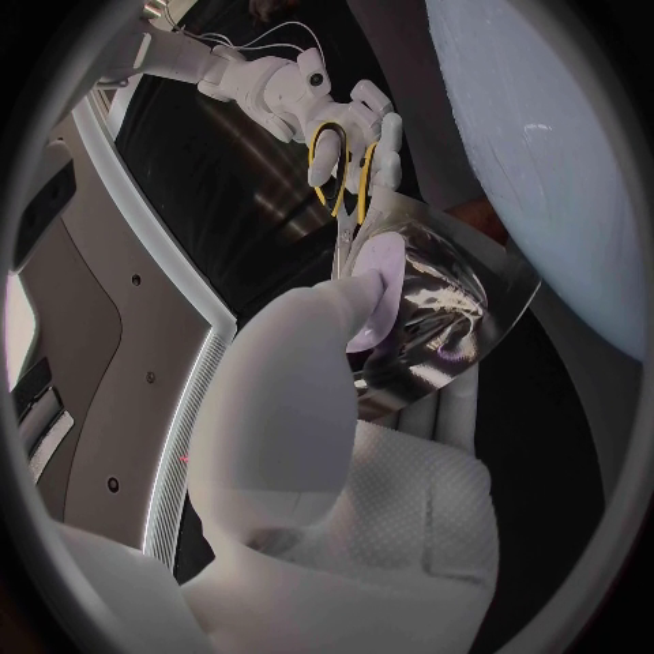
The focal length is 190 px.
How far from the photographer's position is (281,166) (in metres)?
0.904

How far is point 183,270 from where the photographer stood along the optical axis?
47.72 inches

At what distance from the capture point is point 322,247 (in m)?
1.197

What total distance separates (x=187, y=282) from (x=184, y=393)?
69.9cm

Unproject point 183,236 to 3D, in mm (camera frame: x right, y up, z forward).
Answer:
(-1195, 602, 1182)

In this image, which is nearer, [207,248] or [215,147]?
[215,147]

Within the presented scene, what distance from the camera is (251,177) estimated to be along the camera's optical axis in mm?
942

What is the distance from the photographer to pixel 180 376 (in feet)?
3.604

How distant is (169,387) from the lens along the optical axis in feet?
3.291

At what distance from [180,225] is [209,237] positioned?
11.60 inches

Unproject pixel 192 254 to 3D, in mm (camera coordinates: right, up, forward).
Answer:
(-1152, 501, 1283)

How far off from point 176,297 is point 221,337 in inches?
18.93

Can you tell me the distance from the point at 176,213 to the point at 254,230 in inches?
27.73

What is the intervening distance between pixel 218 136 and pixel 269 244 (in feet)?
2.231

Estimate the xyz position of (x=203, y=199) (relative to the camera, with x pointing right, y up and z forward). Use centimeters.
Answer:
(-87.7, 72.1, 101.3)

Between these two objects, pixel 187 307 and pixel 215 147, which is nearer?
pixel 215 147

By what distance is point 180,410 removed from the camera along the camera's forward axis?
1035 millimetres

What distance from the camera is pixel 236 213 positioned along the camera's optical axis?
3.554 feet

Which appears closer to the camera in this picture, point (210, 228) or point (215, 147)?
point (215, 147)

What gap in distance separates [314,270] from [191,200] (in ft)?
3.336

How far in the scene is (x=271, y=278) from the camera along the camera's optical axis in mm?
1389
